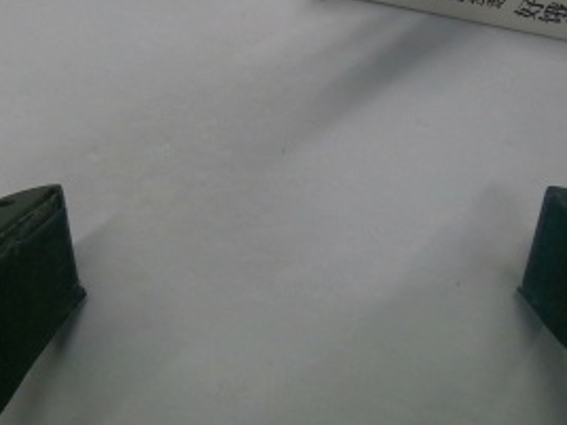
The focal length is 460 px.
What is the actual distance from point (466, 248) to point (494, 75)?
0.165 ft

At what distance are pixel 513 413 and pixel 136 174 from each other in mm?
93

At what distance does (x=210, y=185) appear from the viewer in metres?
0.105

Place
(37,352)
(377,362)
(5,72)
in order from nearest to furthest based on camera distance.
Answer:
(37,352) < (377,362) < (5,72)

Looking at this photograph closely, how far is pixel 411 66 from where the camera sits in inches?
4.76

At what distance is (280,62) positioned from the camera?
0.120 metres

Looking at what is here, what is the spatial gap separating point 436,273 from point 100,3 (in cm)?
11.3

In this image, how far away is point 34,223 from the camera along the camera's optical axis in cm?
7.2

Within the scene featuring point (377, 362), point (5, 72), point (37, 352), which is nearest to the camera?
point (37, 352)

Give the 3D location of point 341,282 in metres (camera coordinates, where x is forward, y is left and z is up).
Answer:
(0.098, -0.012, -0.015)

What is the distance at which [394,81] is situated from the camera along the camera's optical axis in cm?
11.9

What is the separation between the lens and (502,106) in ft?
0.385

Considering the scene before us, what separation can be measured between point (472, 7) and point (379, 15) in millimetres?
24

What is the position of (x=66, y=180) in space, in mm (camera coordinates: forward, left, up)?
(104, 50, 7)

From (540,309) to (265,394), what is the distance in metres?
0.056

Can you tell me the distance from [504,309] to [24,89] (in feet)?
0.406

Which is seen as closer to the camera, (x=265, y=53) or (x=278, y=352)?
(x=278, y=352)

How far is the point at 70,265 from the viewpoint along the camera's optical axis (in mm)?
82

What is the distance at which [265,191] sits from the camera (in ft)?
0.345

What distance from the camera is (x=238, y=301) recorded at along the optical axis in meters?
0.095

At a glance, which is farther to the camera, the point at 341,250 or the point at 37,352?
the point at 341,250

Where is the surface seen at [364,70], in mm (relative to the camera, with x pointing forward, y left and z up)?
(120, -21, 37)

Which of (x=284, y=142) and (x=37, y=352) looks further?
(x=284, y=142)
